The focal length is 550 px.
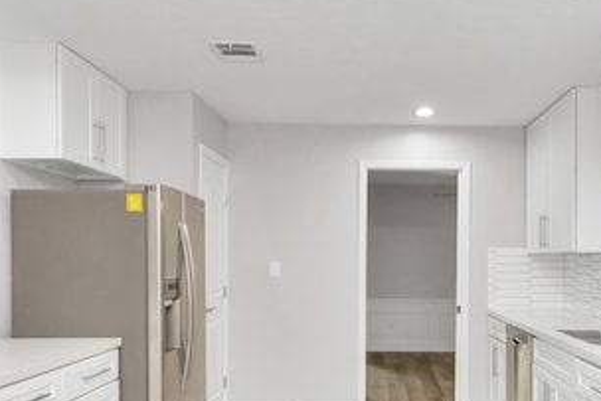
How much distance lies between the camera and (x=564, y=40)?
2.69 metres

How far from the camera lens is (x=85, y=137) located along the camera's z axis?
3340mm

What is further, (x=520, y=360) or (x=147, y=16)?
(x=520, y=360)

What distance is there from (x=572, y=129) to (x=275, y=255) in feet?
7.86

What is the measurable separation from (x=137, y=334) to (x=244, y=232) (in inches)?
67.1

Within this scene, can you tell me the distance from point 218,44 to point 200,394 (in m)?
2.05

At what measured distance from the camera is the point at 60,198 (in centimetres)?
308

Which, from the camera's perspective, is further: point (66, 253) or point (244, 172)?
point (244, 172)

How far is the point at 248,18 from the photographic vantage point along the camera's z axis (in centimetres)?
268

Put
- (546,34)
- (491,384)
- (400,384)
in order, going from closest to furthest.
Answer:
1. (546,34)
2. (491,384)
3. (400,384)

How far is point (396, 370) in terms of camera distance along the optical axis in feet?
20.2

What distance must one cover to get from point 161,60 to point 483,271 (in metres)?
2.78

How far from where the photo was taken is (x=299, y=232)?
4487mm

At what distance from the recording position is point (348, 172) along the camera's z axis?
4.50m

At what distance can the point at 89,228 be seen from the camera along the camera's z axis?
3.04 m

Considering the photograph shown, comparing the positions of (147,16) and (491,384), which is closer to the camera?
(147,16)

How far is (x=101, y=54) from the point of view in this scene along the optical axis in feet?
10.7

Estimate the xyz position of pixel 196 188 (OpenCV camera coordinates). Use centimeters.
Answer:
(-67, -6, 390)

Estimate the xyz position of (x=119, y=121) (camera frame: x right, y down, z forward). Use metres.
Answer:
(-1.11, -0.47, 3.77)

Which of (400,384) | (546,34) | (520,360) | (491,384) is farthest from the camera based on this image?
(400,384)

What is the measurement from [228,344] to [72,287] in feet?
5.50

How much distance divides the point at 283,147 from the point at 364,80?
4.28 ft

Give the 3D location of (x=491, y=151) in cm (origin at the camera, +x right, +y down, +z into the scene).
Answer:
(157, -40, 441)
